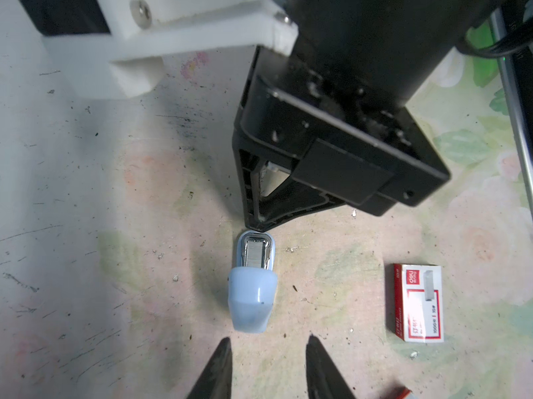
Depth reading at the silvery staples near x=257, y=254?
around 15.7 centimetres
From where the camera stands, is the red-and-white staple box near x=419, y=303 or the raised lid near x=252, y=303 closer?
the raised lid
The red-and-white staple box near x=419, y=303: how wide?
around 3.2 centimetres
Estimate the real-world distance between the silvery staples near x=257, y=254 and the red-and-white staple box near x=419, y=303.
around 12.3 centimetres
